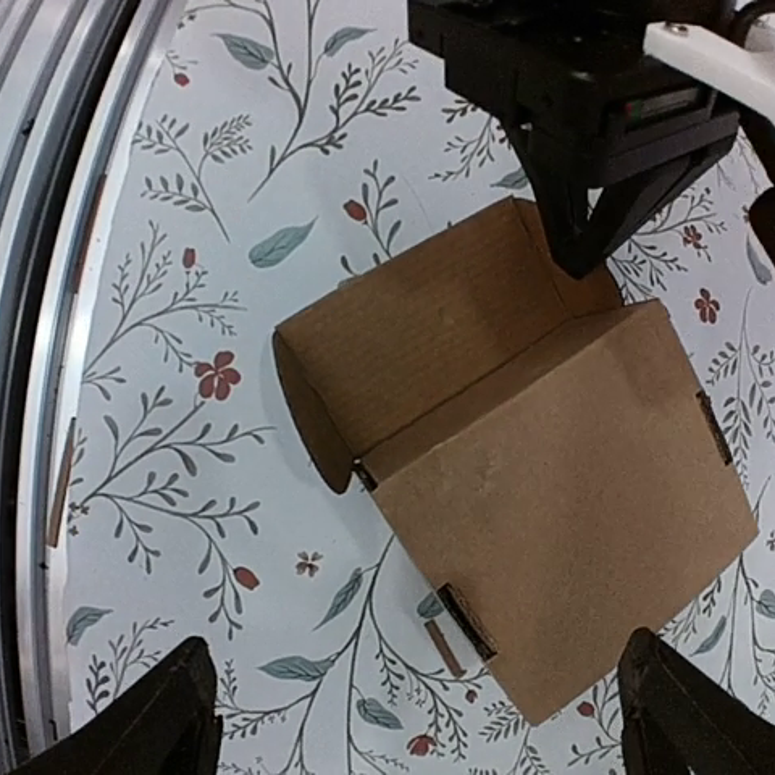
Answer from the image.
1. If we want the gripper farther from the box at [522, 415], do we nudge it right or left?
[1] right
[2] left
[2]
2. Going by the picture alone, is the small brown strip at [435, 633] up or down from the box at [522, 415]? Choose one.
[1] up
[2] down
[2]
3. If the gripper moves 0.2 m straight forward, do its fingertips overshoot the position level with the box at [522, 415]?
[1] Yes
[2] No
[1]
